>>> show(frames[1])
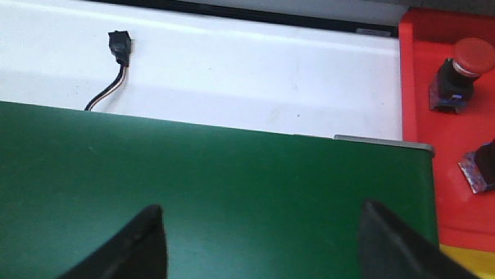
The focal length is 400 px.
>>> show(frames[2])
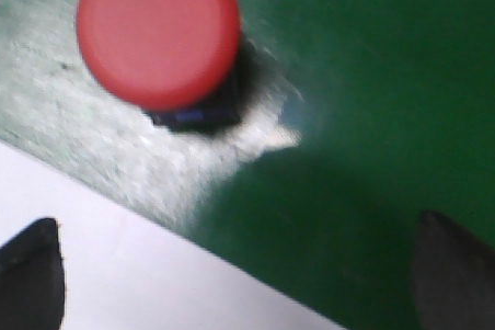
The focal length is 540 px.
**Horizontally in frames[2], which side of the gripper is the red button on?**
Left

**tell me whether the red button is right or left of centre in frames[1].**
Right

